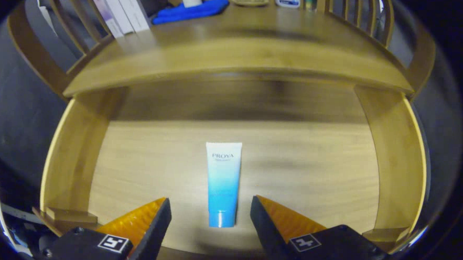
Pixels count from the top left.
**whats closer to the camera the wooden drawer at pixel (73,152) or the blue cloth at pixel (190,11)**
the wooden drawer

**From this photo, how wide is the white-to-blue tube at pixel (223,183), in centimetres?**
3.7 centimetres

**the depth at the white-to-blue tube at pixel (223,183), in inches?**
7.6 inches

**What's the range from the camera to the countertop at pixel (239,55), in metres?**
0.147 metres

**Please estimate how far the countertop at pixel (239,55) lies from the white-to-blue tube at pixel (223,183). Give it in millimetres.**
162 millimetres

